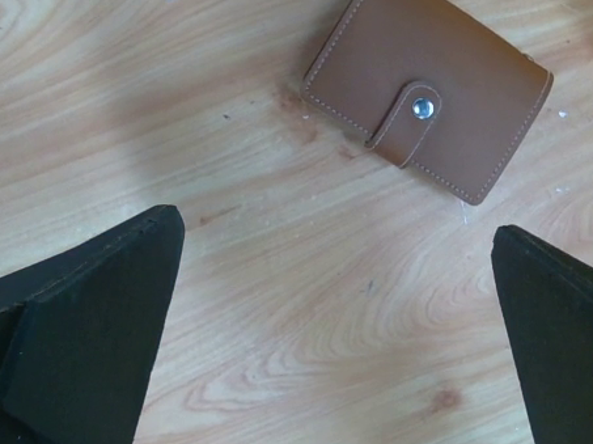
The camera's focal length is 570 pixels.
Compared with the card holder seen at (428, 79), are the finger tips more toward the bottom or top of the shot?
bottom

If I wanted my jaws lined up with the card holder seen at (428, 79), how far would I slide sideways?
right 4.4 centimeters

